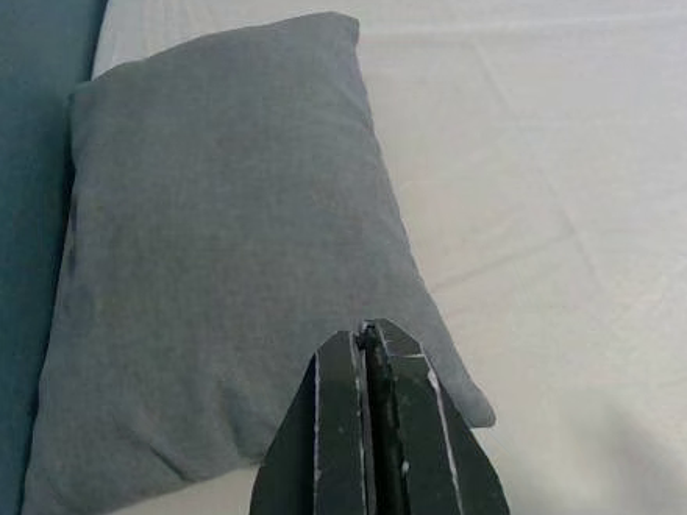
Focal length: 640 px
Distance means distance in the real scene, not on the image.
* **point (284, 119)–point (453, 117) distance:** 21.1 cm
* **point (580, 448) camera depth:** 40.0 cm
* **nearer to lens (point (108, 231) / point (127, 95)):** Point (108, 231)
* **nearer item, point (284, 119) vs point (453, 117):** Point (284, 119)
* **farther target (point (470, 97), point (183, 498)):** Point (470, 97)
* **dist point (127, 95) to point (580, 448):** 40.9 cm
